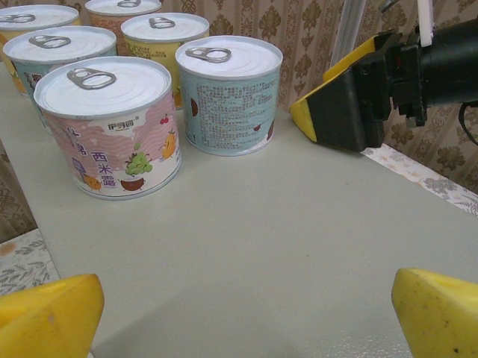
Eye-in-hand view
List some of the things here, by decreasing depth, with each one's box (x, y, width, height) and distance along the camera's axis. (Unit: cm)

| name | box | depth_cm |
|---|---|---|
| yellow tin can | [0, 4, 81, 92] | 25.1 |
| yellow tin can | [121, 13, 88, 95] | 22.9 |
| light blue tin can | [4, 26, 113, 108] | 19.6 |
| light blue tin can | [176, 36, 106, 120] | 18.0 |
| pink tin can | [34, 57, 147, 143] | 14.6 |

